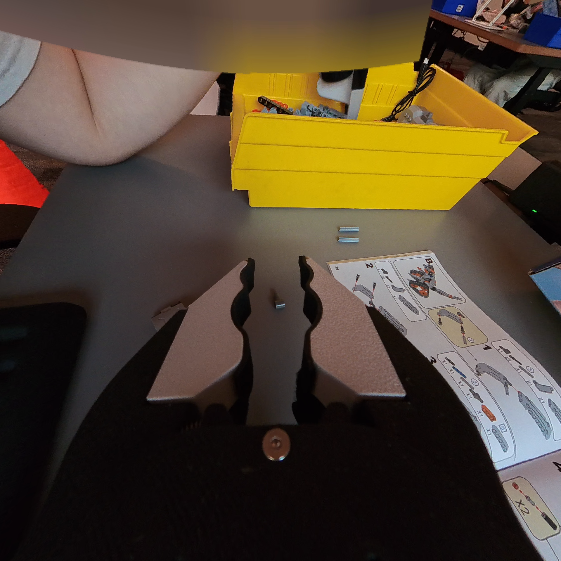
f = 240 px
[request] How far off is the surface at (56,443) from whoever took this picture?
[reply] around 137 millimetres
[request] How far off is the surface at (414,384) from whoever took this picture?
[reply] around 66 millimetres
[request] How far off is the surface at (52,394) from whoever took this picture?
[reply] around 140 millimetres
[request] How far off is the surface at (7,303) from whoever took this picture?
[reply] around 181 millimetres
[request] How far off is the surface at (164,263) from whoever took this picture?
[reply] around 219 millimetres
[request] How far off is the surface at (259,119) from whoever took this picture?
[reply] around 191 millimetres
